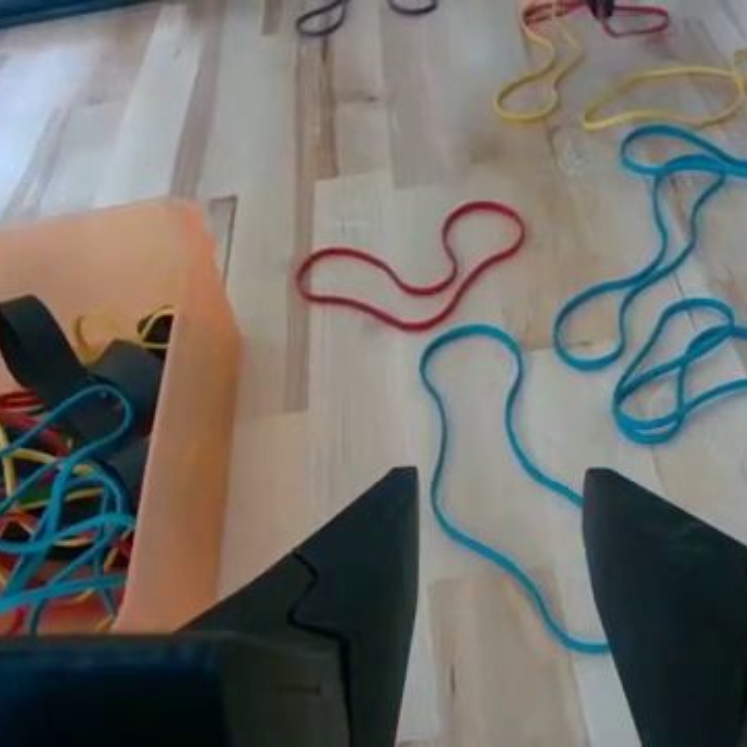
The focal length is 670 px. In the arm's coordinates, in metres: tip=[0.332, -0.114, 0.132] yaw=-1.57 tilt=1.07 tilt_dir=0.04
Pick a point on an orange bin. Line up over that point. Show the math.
Orange bin: pixel (119, 260)
Going straight down, the gripper lands at: (506, 714)
Offset right in the image ~ -0.154 m
Offset up in the image ~ 0.167 m
Image right, in the arm's axes = (cos(yaw), sin(yaw)) = (cos(-1.57), sin(-1.57)) = (0.001, -1.000)
Image up, in the arm's axes = (-sin(yaw), cos(yaw)) = (1.000, 0.001)
Move = offset right * image right + offset up * image up = -0.154 * (0.001, -1.000) + 0.167 * (1.000, 0.001) = (0.167, 0.154) m
New position = tip + move = (0.332, -0.114) + (0.167, 0.154) = (0.499, 0.040) m
Distance to move = sqrt(0.167**2 + 0.154**2) = 0.227 m
Lined up before the move (within 0.02 m)? 0.227 >= 0.02, so no
